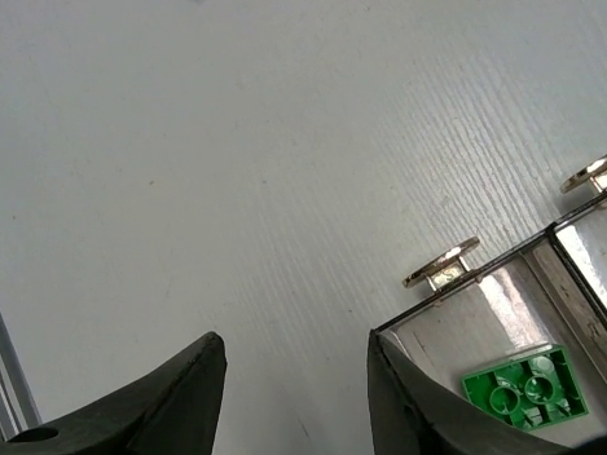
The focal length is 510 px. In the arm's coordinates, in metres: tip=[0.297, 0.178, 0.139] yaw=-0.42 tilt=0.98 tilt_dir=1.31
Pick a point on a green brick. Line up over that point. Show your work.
Green brick: at (523, 388)
Going straight down, the gripper lands at: (356, 338)
Error right in the picture ≈ 0.081 m
Error up in the picture ≈ -0.021 m
Picture right, in the arm's axes = (cos(yaw), sin(yaw)) = (cos(-0.42), sin(-0.42)) = (0.913, -0.408)
Picture up, in the arm's axes = (-sin(yaw), cos(yaw)) = (0.408, 0.913)
Move = error right × picture right + error up × picture up = 0.081 × (0.913, -0.408) + (-0.021) × (0.408, 0.913) = (0.065, -0.052) m
Target = tip + move = (0.297, 0.178) + (0.065, -0.052) = (0.362, 0.126) m
Distance to move = √(0.065² + (-0.052)²) = 0.083 m
Lined up already (within 0.02 m)? 0.083 ≥ 0.02, so no
